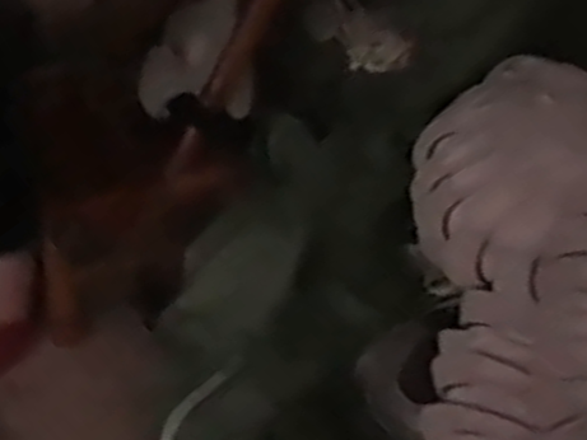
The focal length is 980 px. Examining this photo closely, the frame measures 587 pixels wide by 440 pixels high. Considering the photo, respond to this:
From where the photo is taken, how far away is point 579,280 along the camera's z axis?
909 millimetres

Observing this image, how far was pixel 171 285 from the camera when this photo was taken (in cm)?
130.4

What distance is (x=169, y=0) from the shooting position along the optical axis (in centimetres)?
149.6

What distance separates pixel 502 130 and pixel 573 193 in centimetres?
9.7

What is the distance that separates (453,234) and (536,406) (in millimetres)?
192

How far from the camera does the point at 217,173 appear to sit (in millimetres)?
1294

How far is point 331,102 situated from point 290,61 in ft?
0.263

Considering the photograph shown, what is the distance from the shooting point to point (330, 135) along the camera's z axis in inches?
50.62

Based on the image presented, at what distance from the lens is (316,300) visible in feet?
3.785

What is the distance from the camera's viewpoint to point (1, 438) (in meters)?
1.247

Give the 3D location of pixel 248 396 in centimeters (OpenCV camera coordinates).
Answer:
(-5.2, 20.2, 113.1)

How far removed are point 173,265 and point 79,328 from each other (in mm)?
155

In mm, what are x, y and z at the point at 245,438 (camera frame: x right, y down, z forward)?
(-55, 248, 1118)

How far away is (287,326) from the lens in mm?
1150

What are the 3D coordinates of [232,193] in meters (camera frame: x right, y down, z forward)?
(-0.083, -0.034, 1.305)

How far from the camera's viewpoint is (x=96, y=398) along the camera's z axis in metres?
1.275

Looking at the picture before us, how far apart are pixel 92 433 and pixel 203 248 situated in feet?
0.945
